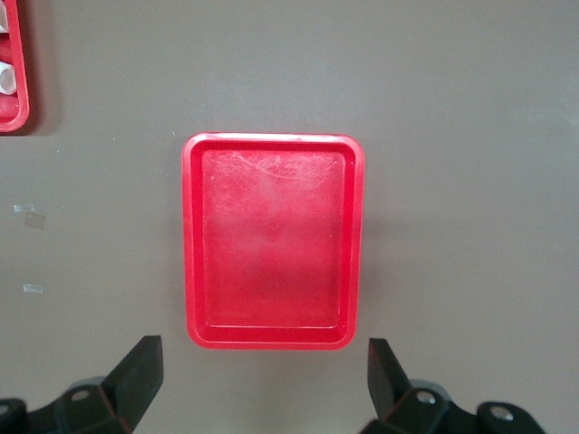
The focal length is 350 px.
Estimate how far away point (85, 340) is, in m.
0.576
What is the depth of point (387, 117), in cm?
52.4
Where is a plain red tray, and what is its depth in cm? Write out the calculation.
Location: (272, 201)
Opposite edges: (271, 348), (273, 133)
Size in pixels = √((273 - 271)² + (348 - 133)²) = 215 px
Physical size ≈ 32.9 cm
Depth = focal length · physical size / size in pixels = 350 · 32.9 / 215 = 53.6 cm
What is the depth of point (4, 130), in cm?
49.3
